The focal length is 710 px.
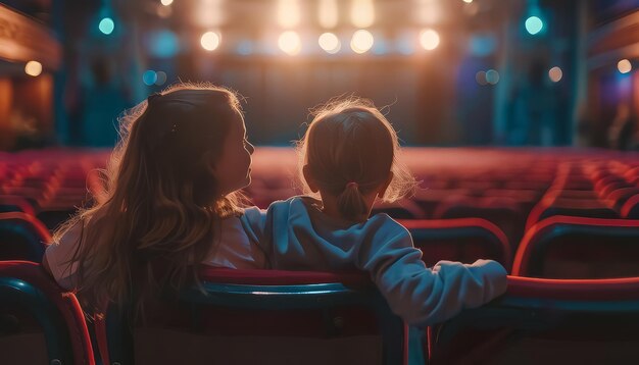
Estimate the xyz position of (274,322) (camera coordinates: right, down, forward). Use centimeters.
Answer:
(-7, 22, 112)

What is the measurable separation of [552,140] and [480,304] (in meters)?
23.9

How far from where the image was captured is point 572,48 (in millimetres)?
23172

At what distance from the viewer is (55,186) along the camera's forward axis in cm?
437

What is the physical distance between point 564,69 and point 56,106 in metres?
16.1

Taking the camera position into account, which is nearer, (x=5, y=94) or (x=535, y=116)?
(x=5, y=94)

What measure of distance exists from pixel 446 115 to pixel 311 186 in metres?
24.7

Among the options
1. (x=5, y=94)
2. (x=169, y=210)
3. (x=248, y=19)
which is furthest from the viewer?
(x=248, y=19)

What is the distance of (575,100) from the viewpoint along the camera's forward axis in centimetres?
2298

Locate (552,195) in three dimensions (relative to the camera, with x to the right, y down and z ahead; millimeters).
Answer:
(1138, 62, 3465)

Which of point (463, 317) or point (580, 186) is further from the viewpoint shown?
point (580, 186)

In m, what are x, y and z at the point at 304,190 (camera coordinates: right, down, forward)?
(-0.04, 0.02, 1.90)

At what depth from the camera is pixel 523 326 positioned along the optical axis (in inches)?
41.5

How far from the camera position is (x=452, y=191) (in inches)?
152

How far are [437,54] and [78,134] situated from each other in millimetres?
12106

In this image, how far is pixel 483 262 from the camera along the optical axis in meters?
1.15

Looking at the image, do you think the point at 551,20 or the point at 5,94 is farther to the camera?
the point at 551,20

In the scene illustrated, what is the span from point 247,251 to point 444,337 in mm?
473

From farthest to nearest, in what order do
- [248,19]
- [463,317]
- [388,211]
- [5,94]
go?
[248,19]
[5,94]
[388,211]
[463,317]

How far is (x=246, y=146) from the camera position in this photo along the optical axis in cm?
152

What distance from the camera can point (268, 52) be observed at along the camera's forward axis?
79.4 ft

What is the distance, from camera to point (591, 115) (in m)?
22.2

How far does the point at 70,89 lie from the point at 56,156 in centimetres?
846
